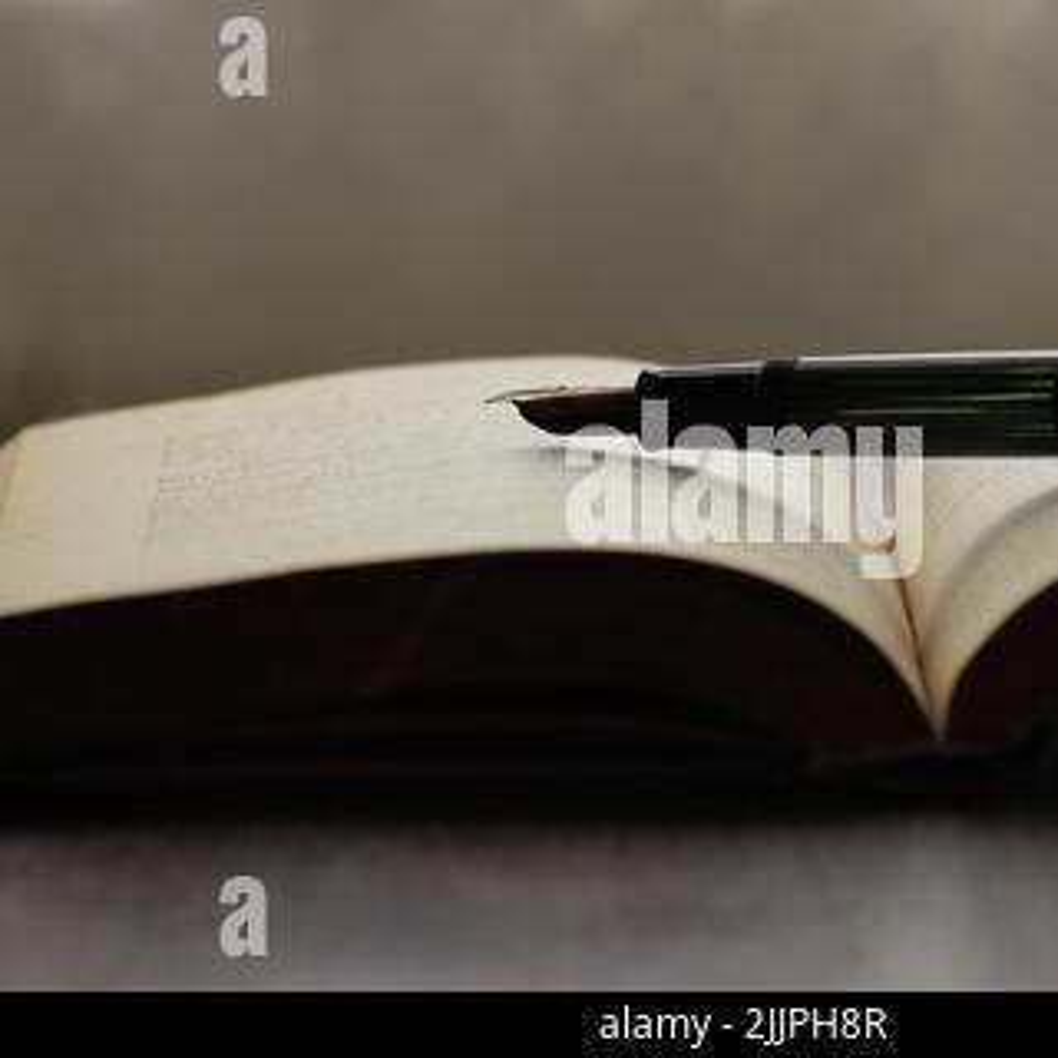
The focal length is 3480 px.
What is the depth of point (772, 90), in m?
0.502
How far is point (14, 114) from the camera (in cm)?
50.1
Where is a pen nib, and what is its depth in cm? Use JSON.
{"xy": [573, 408], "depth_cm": 41.0}
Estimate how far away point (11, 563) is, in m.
0.391
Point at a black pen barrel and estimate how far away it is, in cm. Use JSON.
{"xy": [950, 398], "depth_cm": 39.5}
